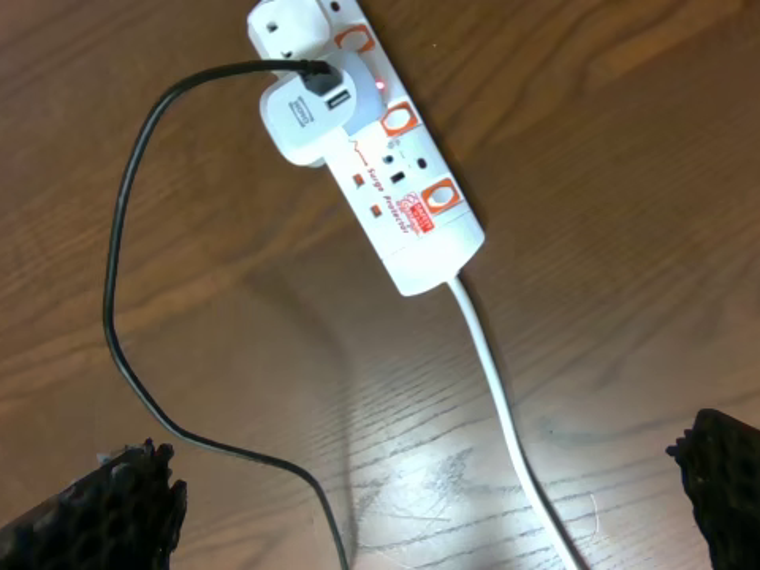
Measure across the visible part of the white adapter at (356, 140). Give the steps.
Actual span ~ 8.0 cm
Endpoints: (311, 165), (415, 108)
Span in the image = sqrt((415 - 311)**2 + (165 - 108)**2) = 119 px
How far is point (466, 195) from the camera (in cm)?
34.1
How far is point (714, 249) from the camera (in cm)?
32.8
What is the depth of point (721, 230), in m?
0.33
